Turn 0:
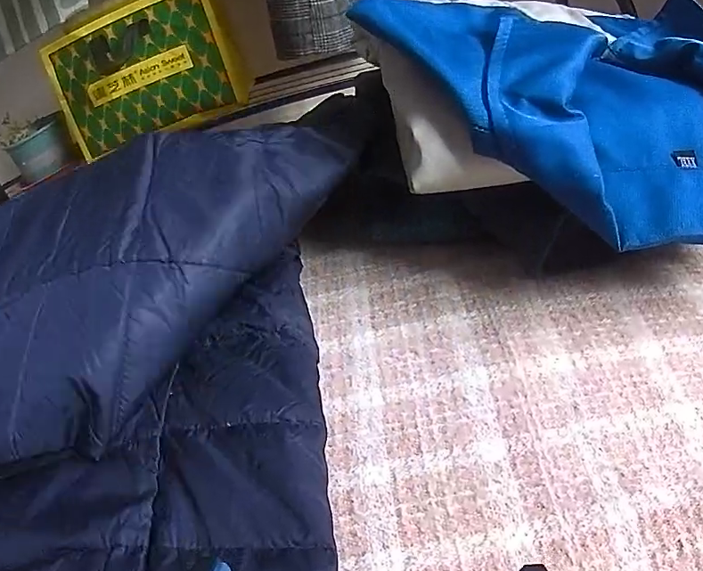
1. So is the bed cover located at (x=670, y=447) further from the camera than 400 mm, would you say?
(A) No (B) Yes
(A) No
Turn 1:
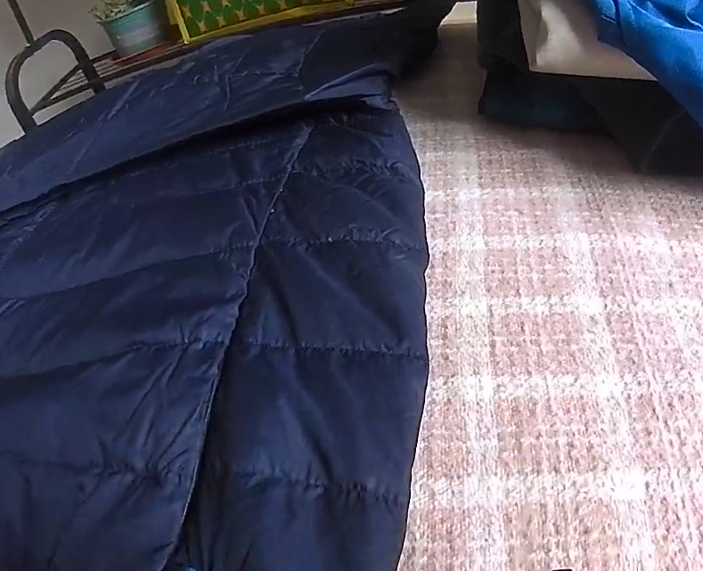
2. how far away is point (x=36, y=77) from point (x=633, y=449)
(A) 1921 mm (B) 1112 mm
(A) 1921 mm
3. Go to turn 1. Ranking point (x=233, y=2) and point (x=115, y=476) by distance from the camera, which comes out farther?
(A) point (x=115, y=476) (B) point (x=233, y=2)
(B) point (x=233, y=2)
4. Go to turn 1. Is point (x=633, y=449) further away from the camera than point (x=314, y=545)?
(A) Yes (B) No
(A) Yes
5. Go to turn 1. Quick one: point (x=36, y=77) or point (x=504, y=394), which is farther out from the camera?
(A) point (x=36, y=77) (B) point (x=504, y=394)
(A) point (x=36, y=77)
